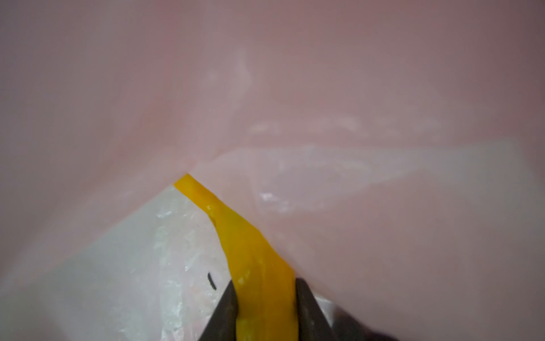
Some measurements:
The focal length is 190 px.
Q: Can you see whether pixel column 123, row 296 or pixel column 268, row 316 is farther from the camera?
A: pixel column 123, row 296
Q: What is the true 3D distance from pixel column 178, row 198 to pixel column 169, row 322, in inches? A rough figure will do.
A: 3
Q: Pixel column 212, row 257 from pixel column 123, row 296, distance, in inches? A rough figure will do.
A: 3
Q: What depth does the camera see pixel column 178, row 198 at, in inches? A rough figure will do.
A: 5
